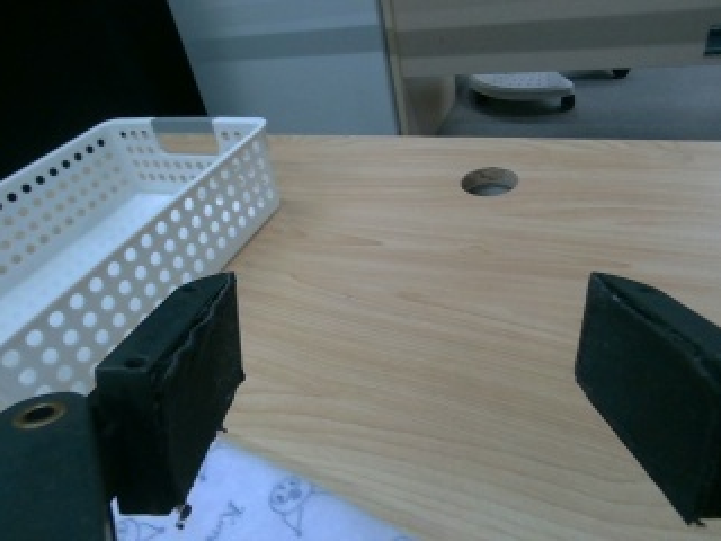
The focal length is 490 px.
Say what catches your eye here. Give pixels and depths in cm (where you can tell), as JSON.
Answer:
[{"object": "basket", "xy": [59, 280]}, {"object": "towel", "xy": [276, 508], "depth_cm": 21.1}]

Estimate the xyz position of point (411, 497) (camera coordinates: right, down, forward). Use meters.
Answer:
(0.024, 0.107, 0.231)

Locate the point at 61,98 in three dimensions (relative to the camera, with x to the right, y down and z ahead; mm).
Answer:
(-733, -424, 1203)

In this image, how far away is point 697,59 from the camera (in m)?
1.165

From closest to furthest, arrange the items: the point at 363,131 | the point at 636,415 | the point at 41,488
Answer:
the point at 41,488 < the point at 636,415 < the point at 363,131

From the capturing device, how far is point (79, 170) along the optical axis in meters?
0.481

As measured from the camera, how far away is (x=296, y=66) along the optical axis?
1.536 m

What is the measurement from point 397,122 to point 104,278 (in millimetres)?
1357

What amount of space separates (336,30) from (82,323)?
1.346m

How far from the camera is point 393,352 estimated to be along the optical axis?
0.987 ft

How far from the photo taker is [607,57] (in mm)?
1234

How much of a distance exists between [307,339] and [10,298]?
0.294 metres

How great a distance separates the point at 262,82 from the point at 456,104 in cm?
79.1

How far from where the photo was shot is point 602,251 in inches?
13.15

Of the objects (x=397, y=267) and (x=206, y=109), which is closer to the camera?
(x=397, y=267)

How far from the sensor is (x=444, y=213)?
40.7 cm

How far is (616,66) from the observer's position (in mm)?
1239

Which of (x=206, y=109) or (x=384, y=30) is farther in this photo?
(x=206, y=109)
